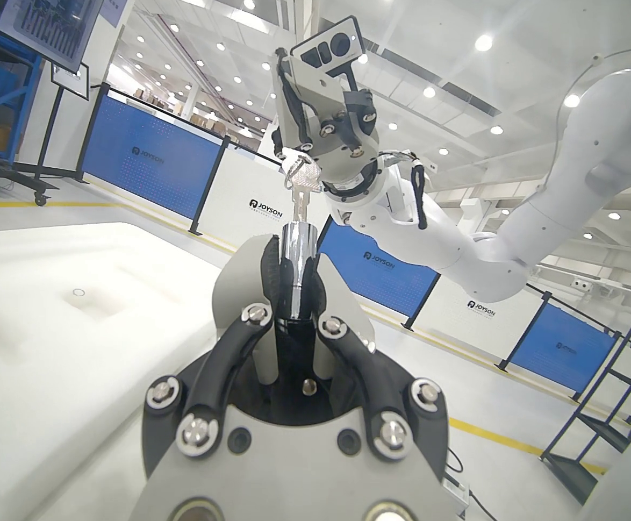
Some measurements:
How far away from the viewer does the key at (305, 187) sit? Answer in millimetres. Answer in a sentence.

From the viewpoint of this photo, the key at (305, 187) is 143 mm away.

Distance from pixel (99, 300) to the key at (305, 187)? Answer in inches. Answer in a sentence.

The distance separating the key at (305, 187) and pixel (99, 300) is roughly 9.8 in.

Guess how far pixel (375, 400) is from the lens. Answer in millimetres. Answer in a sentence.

The camera is separated from pixel (375, 400) by 68 mm.

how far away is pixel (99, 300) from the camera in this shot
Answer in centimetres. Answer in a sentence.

Looking through the camera, pixel (99, 300) is about 24.1 cm away.

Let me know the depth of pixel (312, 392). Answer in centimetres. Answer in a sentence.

The distance from the camera to pixel (312, 392) is 10.2 cm.

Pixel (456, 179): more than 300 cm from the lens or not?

Yep

